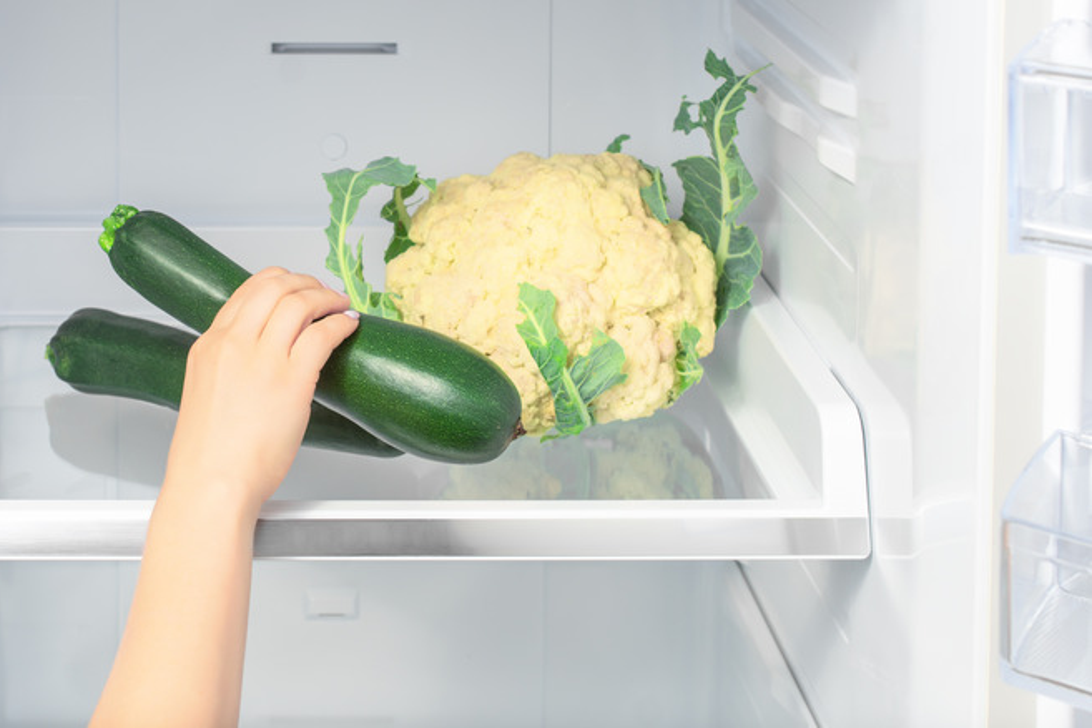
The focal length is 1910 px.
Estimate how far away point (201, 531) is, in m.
0.865
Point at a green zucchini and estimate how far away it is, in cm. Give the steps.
Position in the image: (359, 371)
Opposite edges: (103, 231), (512, 437)
Apparent span = sqrt((512 - 103)^2 + (437 - 231)^2) = 458 px
True span ≈ 23.0 cm
Depth = focal length * true span / apparent span = 1910 * 23.0 / 458 = 95.9 cm
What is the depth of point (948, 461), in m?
0.855
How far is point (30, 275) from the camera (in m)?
1.202
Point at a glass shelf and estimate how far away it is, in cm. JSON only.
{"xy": [107, 459], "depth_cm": 105.2}
